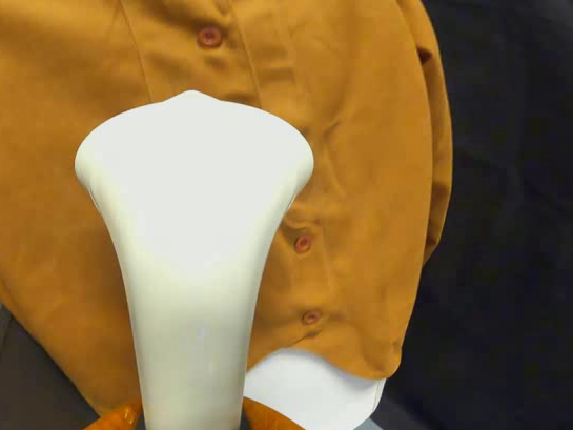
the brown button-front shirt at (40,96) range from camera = 16.1 centimetres
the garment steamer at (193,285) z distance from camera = 9.9 centimetres
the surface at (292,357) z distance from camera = 30.4 centimetres
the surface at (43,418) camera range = 15.4 centimetres
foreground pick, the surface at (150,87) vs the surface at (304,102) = the surface at (150,87)
